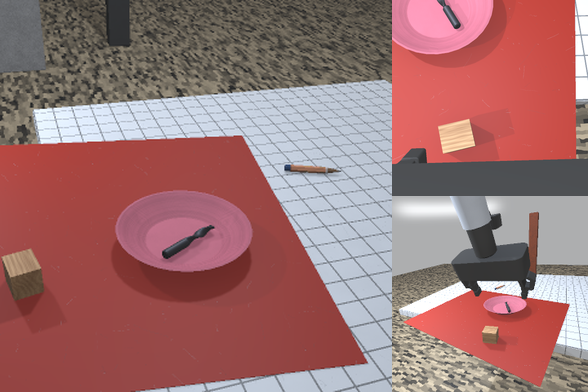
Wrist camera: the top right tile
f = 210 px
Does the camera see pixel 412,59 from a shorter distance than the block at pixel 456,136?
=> no
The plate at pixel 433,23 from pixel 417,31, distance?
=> 26 millimeters
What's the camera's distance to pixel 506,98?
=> 297 millimeters
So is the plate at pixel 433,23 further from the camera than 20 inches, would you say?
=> no
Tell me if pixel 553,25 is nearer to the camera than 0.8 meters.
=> yes
